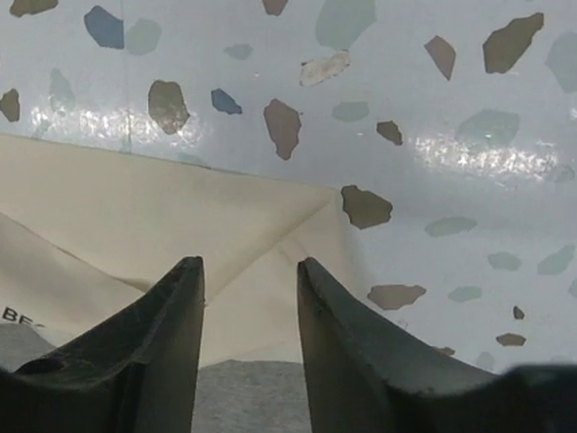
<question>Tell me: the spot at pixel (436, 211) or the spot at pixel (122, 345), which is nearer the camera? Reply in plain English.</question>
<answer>The spot at pixel (122, 345) is closer.</answer>
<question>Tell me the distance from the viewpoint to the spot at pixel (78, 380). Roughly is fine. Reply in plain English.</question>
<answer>6 cm.</answer>
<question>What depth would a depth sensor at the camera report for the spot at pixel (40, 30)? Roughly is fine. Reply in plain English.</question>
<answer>I'd say 17 cm.</answer>
